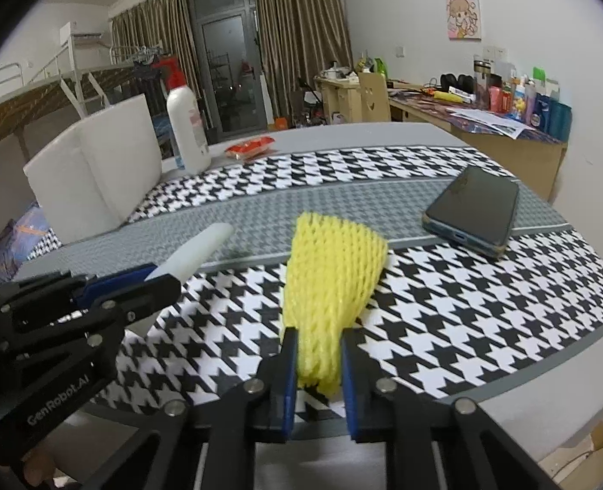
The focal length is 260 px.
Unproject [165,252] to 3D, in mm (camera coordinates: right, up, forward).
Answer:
(-134, -5, 233)

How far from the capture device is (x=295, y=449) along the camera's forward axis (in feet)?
0.309

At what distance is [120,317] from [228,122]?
4146 millimetres

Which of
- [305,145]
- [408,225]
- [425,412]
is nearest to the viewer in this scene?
[425,412]

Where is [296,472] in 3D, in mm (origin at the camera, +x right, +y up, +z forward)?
(-4, -100, 85)

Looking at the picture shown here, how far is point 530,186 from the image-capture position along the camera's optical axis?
2.089ft

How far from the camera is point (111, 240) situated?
0.919ft

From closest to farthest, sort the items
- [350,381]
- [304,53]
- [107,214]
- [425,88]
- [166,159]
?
1. [350,381]
2. [107,214]
3. [166,159]
4. [425,88]
5. [304,53]

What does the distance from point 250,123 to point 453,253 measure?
4.048 metres

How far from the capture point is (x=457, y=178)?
250 millimetres

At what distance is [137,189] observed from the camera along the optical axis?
13.40 inches

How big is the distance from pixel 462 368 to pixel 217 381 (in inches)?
5.32

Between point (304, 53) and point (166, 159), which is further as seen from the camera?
point (304, 53)

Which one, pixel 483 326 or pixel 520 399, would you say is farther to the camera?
pixel 483 326

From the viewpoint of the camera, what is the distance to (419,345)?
12.7 centimetres

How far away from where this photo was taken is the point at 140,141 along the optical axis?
340 millimetres

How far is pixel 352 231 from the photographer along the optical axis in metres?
0.163

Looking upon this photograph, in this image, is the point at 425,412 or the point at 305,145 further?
the point at 305,145

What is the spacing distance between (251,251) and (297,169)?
0.537 ft

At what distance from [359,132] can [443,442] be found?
0.483 metres

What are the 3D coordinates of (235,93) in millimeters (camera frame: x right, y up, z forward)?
(-997, 2246, 3349)

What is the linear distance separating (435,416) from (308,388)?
0.074m

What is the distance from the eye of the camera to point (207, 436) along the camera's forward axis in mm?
60
